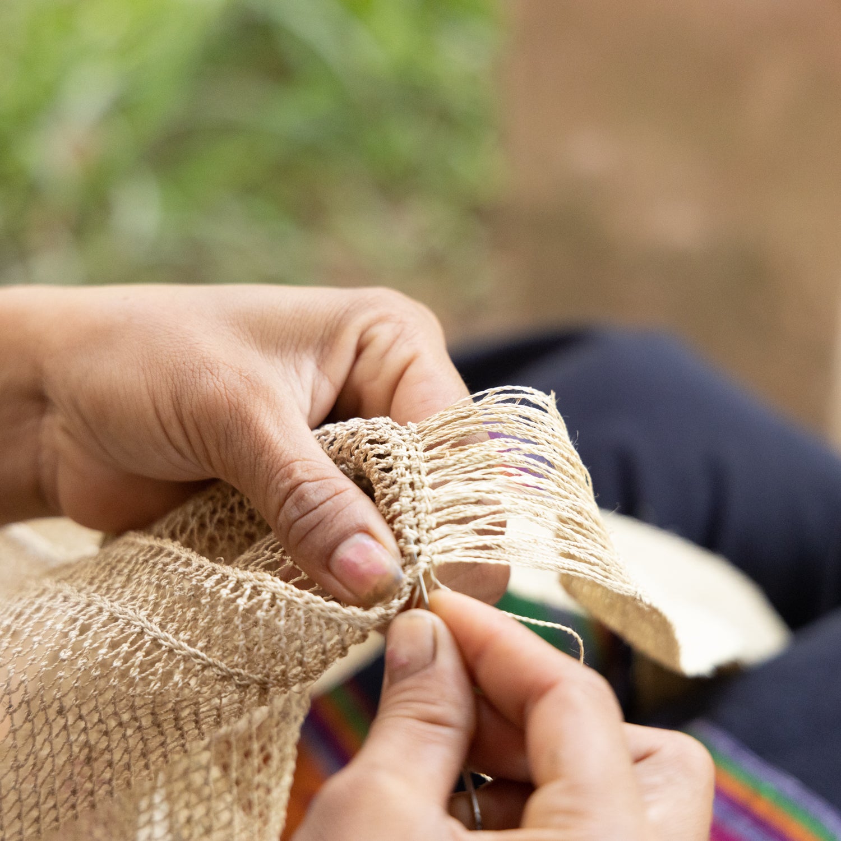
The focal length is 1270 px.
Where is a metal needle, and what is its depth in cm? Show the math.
Location: (466, 770)
Endpoints: (420, 578), (479, 827)
Apparent span = √((479 − 420)² + (827 − 578)²) = 256 px
True span ≈ 6.3 cm
Depth = focal length × true span ÷ apparent span = 1270 × 6.3 ÷ 256 = 31.3 cm
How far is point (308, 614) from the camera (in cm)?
31.8
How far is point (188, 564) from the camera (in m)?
0.347
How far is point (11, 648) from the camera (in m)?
0.345
